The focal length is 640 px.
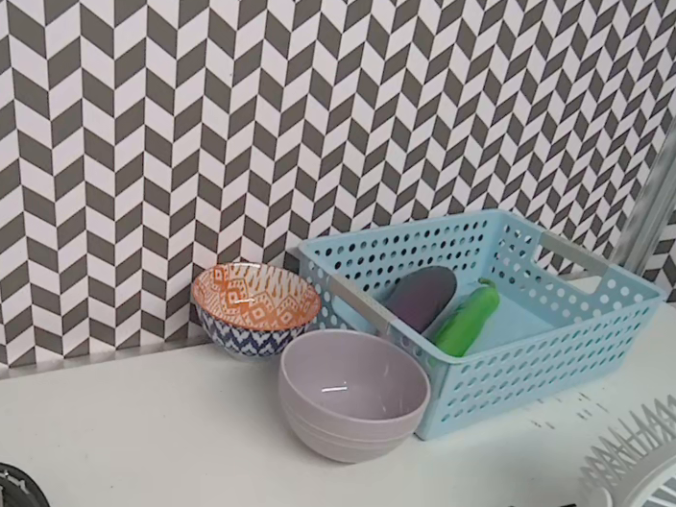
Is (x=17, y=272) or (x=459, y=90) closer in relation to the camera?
(x=17, y=272)

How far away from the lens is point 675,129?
915 mm

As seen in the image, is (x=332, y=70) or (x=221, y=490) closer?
(x=221, y=490)

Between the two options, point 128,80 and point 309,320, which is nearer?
point 128,80

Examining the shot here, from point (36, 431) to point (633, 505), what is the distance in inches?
15.53

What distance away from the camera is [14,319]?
0.532 metres

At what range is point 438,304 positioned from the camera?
683 millimetres

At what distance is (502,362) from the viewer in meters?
0.559

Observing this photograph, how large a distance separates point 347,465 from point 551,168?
0.477 m

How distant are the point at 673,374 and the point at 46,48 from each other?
2.238 feet

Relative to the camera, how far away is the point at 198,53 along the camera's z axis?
53.7 centimetres

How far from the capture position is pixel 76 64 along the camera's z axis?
1.584 ft

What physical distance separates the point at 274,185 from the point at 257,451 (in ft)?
0.815

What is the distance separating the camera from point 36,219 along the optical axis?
1.675ft

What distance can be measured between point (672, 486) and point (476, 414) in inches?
7.95

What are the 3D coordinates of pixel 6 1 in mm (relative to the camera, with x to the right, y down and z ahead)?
(-233, -167, 438)

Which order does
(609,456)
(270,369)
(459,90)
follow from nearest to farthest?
(609,456), (270,369), (459,90)

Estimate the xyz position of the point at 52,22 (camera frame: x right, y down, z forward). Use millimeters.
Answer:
(-209, -159, 462)

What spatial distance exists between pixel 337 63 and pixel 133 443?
0.362 m

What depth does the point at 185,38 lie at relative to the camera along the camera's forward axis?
525mm

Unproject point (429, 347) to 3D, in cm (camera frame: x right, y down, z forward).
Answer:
(6.6, 7.0, 52.2)

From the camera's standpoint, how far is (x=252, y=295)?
2.054 feet

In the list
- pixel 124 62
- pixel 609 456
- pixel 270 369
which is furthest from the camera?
pixel 270 369
